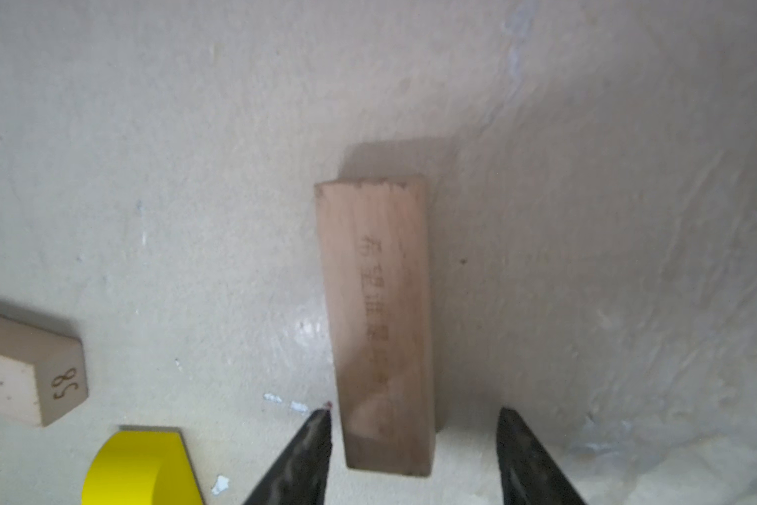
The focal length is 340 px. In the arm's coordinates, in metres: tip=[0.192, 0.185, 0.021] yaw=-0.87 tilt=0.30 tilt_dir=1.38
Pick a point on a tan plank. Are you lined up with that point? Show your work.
Tan plank: pixel (376, 304)
Going straight down, the gripper lands at: (411, 434)
Error right in the picture ≈ -0.006 m
Error up in the picture ≈ 0.039 m
Picture right, in the arm's axes = (cos(yaw), sin(yaw)) = (cos(-0.87), sin(-0.87)) = (0.645, -0.764)
Picture up, in the arm's axes = (-sin(yaw), cos(yaw)) = (0.764, 0.645)
Move = error right · picture right + error up · picture up = -0.006 · (0.645, -0.764) + 0.039 · (0.764, 0.645) = (0.026, 0.030) m
Goal = tip + move = (0.192, 0.185) + (0.026, 0.030) = (0.218, 0.215) m
Distance to move = √(0.026² + 0.030²) = 0.040 m
Lined up (within 0.02 m)? 0.040 ≥ 0.02, so no
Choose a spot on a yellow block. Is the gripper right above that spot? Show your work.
Yellow block: pixel (141, 483)
Going straight down, the gripper lands at: (411, 434)
Error right in the picture ≈ -0.091 m
Error up in the picture ≈ -0.029 m
Picture right, in the arm's axes = (cos(yaw), sin(yaw)) = (cos(-0.87), sin(-0.87)) = (0.645, -0.764)
Picture up, in the arm's axes = (-sin(yaw), cos(yaw)) = (0.764, 0.645)
Move = error right · picture right + error up · picture up = -0.091 · (0.645, -0.764) + (-0.029) · (0.764, 0.645) = (-0.081, 0.051) m
Goal = tip + move = (0.192, 0.185) + (-0.081, 0.051) = (0.111, 0.236) m
Distance to move = √((-0.081)² + 0.051²) = 0.096 m
Lined up (within 0.02 m)? 0.096 ≥ 0.02, so no
